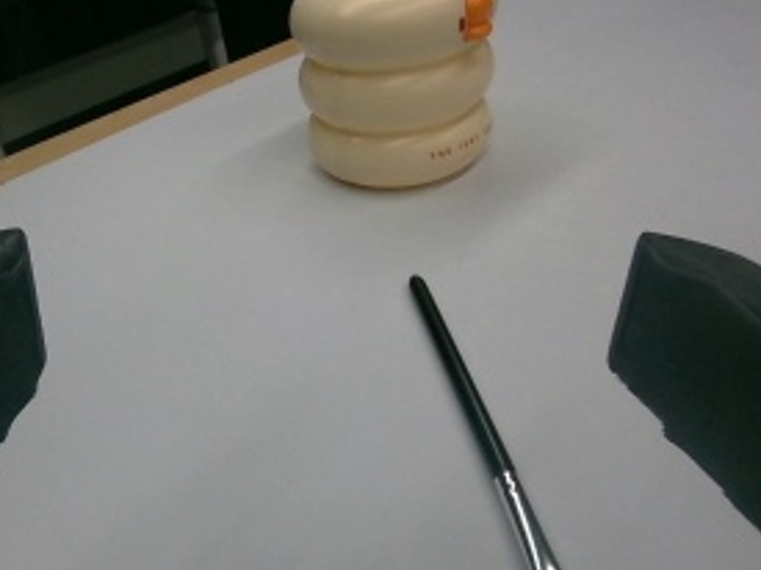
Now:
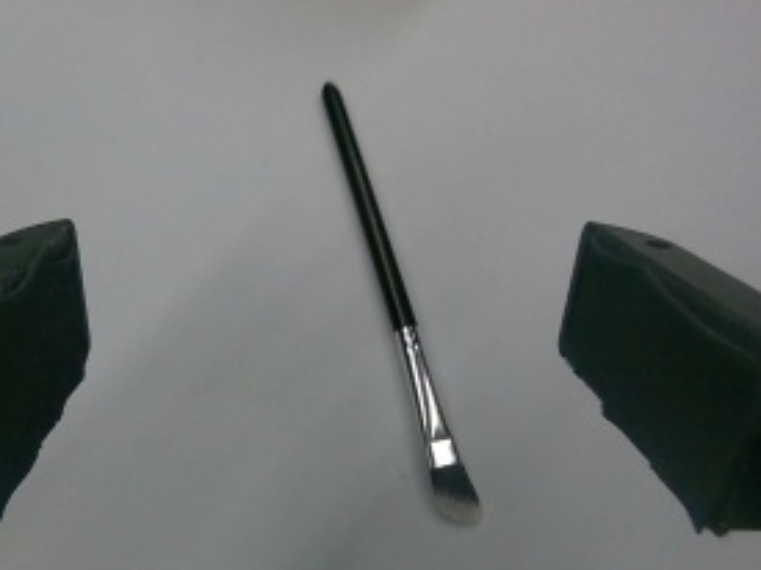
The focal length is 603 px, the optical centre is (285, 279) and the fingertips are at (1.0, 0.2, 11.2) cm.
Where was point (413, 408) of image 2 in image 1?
[524, 558]
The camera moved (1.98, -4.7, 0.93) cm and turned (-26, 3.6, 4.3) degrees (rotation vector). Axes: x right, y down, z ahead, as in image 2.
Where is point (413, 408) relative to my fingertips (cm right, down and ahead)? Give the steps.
Match in image 1: (524, 558)
Lens distortion: small
Corrected for the turn = (524, 558) rotated by (26, -3.6, -4.3) degrees = (471, 249)
Disparity in y = 249 - 408 = -159 px
Pixels from centre = 249 - 279 = -30 px
Depth = (focal length × move down - pixels from centre × move ahead) / disparity = (603 × (-4.7) - (-30) × 0.93) / (-159) = (-2834.1 - (-27.9)) / (-159) = -2806.2 / (-159) = 17.6 cm
Right of the camera = (x - centre x) × depth / focal length = (413 - 285) × 17.6 / 603 = 3.7 cm
Down from the camera = (y - centre y) × depth / focal length = (408 - 279) × 17.6 / 603 = 3.8 cm
Offset = (right, down, depth) - fingertips = (3.7, 3.8, 17.6) - (1.0, 0.2, 11.2) = (2.7, 3.6, 6.4) cm
Between the fingers? no
